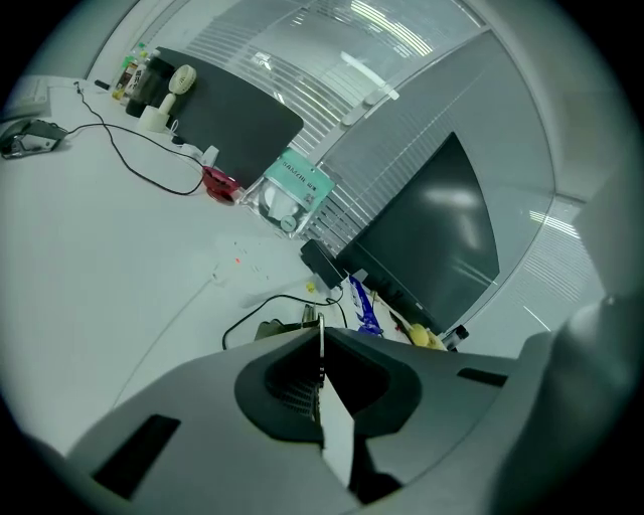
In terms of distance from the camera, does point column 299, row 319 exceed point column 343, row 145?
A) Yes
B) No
B
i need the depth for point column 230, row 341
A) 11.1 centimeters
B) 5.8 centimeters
A
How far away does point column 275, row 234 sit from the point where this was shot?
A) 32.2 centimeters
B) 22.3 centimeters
A
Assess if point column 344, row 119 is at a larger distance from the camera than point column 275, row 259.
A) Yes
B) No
A
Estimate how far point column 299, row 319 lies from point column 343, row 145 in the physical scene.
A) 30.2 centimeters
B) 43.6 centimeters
B
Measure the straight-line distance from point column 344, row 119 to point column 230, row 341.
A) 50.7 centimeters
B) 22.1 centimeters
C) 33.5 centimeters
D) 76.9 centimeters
A
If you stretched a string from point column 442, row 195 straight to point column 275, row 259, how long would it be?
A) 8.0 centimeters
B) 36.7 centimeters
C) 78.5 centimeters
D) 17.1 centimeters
B
